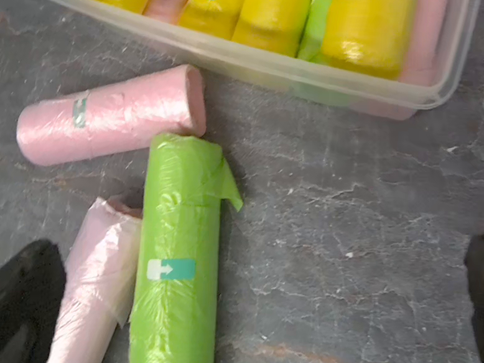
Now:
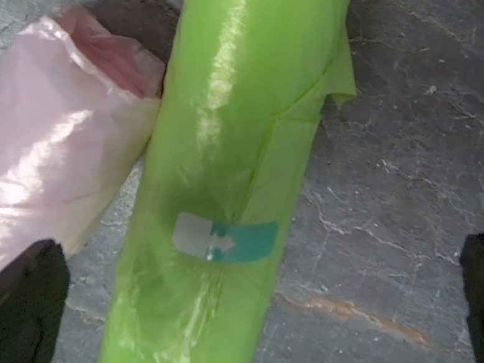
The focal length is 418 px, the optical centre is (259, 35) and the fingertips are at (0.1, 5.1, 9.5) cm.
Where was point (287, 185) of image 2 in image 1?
[196, 238]
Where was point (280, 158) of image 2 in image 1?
[190, 224]
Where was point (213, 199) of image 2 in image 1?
[160, 248]
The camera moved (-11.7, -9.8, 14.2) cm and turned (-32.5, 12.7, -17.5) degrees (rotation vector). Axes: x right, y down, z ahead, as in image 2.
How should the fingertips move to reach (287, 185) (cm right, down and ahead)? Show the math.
Match in image 1: (196, 238)
Lens distortion: small
Without the rotation = (196, 238) rotated by (32.5, -12.7, 17.5) degrees = (83, -48)
Shift in y = -48 − 185 = -233 px
Pixels from centre = -48 − 35 = -83 px
Depth = (focal length × move down − pixels from centre × move ahead) / shift = (418 × (-9.8) − (-83) × 14.2) / (-233) = (-4096.4 − (-1178.6)) / (-233) = -2917.8 / (-233) = 12.5 cm
Right of the camera ≈ 0.8 cm
Down from the camera ≈ 4.2 cm
From the fingertips = (right, down, depth) − fingertips = (0.8, 4.2, 12.5) − (0.1, 5.1, 9.5) = (0.7, -0.9, 3.0) cm
Between the fingers? no
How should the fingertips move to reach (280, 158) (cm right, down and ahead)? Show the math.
Match in image 1: (190, 224)
Lens distortion: small, but non-square pixels can throw off triangulation
Estimated depth ≈ 11.2 cm
Right of the camera ≈ 0.6 cm
Down from the camera ≈ 3.1 cm
From the fingertips = (right, down, depth) − fingertips = (0.6, 3.1, 11.2) − (0.1, 5.1, 9.5) = (0.5, -2.0, 1.7) cm
Between the fingers? no
